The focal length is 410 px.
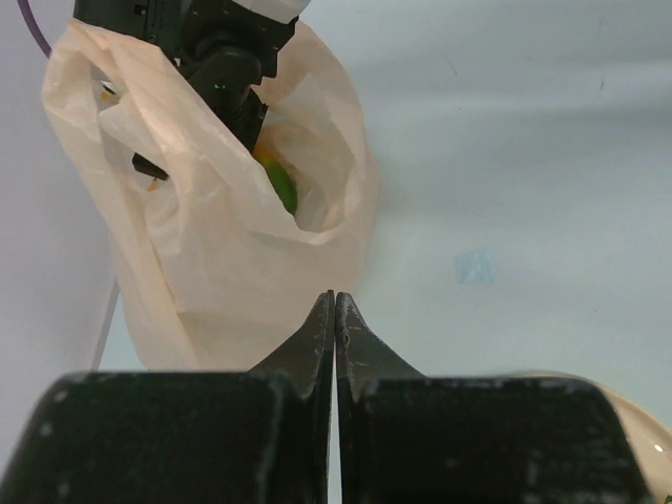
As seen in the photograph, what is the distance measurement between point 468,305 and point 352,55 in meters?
0.318

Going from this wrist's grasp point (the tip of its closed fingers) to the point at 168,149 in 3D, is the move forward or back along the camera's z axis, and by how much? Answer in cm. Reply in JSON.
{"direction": "forward", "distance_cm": 3.3}

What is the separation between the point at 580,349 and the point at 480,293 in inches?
3.63

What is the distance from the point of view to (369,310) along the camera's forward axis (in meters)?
0.423

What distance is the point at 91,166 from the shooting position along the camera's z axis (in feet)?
0.630

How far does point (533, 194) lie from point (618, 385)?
17.5cm

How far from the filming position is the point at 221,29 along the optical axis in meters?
0.234

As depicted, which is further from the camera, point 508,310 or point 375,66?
point 375,66

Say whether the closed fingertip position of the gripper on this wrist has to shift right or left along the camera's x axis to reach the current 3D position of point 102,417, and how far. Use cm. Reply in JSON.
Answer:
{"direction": "left", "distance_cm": 1.7}

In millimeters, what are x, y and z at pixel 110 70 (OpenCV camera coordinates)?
(-102, -82, 181)

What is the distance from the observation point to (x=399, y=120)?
44.4 cm

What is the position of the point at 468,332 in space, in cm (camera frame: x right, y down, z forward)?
(12.0, 7.2, 38.1)

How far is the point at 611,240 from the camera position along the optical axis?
346 mm

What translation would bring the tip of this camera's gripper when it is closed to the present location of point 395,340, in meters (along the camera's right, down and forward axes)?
(0.057, 0.067, 0.258)

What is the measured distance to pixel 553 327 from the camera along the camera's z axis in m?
0.353

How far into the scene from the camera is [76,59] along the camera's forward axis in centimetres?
18.3

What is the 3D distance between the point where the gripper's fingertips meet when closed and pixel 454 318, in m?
0.267

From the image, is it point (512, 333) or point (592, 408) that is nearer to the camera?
point (592, 408)

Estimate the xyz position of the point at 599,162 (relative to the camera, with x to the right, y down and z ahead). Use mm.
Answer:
(229, -82, 359)

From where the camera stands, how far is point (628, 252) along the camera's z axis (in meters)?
0.340

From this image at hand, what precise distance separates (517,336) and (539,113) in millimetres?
210

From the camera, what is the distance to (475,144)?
0.407 meters

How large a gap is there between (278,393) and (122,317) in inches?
24.08

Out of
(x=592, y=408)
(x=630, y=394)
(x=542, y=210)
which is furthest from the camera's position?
(x=542, y=210)

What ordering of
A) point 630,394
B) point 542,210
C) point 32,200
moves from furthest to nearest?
point 32,200
point 542,210
point 630,394

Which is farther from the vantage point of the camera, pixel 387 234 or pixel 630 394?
pixel 387 234

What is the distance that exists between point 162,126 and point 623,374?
1.228 feet
